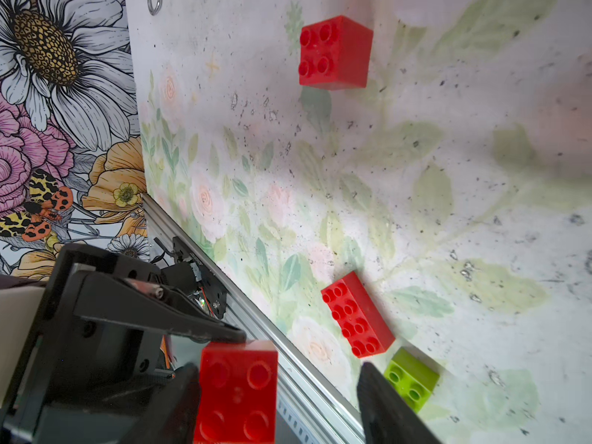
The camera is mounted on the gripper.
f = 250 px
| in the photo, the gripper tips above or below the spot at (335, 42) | Below. |
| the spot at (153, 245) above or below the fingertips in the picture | Above. |
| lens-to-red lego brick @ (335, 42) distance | 15.4 cm. |
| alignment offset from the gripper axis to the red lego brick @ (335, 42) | Right: 3.4 cm / up: 11.7 cm. |
